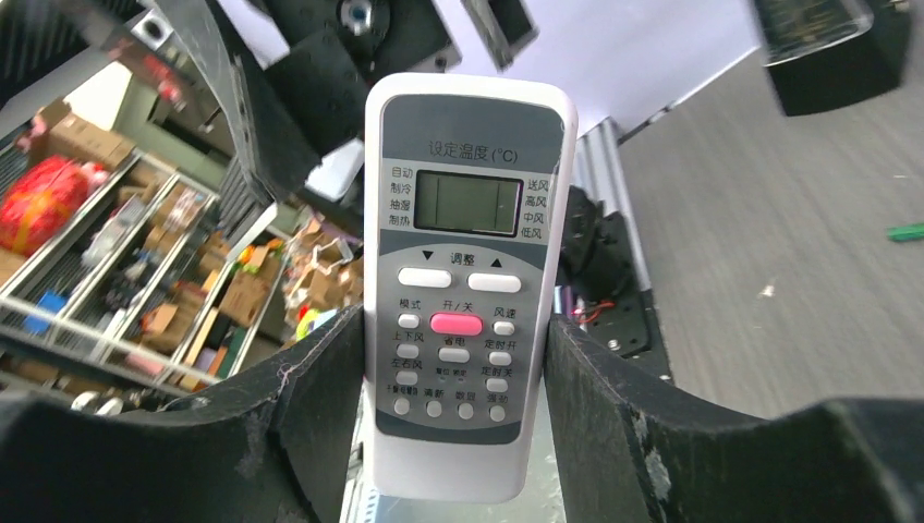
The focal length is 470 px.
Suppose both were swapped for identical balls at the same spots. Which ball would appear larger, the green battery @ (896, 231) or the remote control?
The remote control
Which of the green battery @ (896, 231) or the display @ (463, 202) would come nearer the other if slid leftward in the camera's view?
The green battery
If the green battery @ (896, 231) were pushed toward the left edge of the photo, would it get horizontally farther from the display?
No
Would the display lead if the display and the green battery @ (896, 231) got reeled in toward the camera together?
Yes
